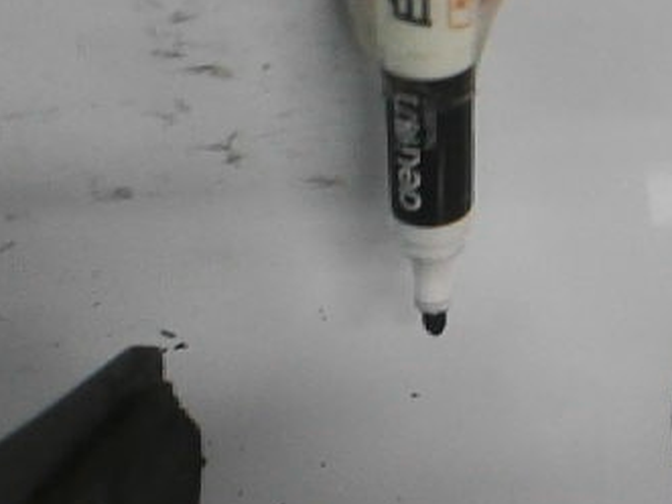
Which has the larger distance to the camera, the surface at [128, 415] or the surface at [670, 344]?
a) the surface at [128, 415] b) the surface at [670, 344]
b

Need depth of the surface at [269, 1] from the camera.
a) 99 mm b) 168 mm
b

If you measured from the camera, how much farther would the surface at [122, 114] be than the surface at [451, 5]?
a) 190 mm b) 88 mm c) 411 mm d) 40 mm
d

Which is closer: the surface at [11, 11], the surface at [102, 492]?
a) the surface at [11, 11] b) the surface at [102, 492]
b

